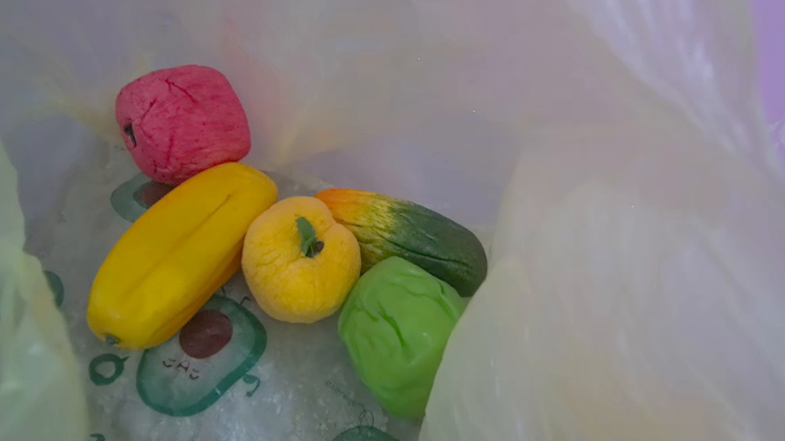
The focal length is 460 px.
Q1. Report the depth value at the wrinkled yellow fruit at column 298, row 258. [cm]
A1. roughly 24.0 cm

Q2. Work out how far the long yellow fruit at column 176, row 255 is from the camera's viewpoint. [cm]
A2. roughly 23.1 cm

